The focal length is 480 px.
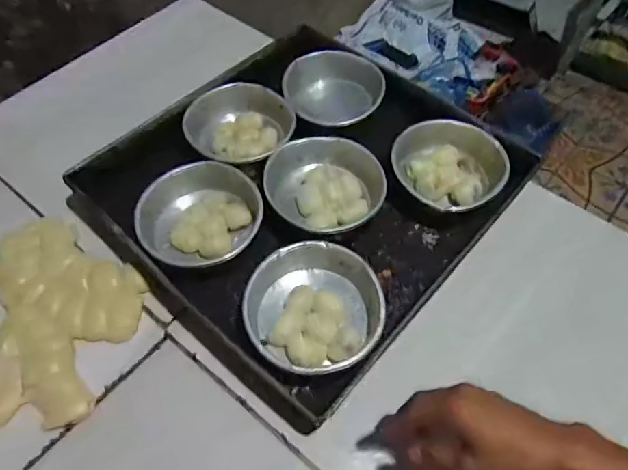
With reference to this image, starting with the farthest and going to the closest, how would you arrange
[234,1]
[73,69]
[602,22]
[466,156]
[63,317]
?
[602,22] → [234,1] → [73,69] → [466,156] → [63,317]

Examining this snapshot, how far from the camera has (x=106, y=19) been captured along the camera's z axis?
1.192 m

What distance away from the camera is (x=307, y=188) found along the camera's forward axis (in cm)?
64.3

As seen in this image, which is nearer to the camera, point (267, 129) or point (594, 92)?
point (267, 129)

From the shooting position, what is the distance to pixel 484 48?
6.728 feet

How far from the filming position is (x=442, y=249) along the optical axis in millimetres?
632

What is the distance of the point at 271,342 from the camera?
1.799 feet

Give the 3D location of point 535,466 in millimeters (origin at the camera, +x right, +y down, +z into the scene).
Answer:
(163, 171, 353)

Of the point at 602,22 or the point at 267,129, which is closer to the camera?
the point at 267,129

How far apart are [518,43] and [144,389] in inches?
92.53

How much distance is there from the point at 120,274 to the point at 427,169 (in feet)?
1.406

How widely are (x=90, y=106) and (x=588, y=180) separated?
6.178 feet

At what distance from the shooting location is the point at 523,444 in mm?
360

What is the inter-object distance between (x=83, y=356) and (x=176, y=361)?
0.341 ft

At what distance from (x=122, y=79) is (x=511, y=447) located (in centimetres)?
84.2

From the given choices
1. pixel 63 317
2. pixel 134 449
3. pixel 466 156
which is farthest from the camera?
pixel 466 156

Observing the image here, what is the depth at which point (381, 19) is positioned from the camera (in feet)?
6.883

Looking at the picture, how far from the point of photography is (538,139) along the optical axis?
178.8cm

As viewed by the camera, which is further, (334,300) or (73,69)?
(73,69)

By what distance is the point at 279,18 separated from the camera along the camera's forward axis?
5.483ft

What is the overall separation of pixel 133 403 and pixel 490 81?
73.43 inches

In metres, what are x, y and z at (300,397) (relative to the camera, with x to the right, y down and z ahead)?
(-0.015, 0.181, 0.531)

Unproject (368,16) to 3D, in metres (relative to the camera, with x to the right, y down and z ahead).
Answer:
(0.244, -0.982, 2.143)
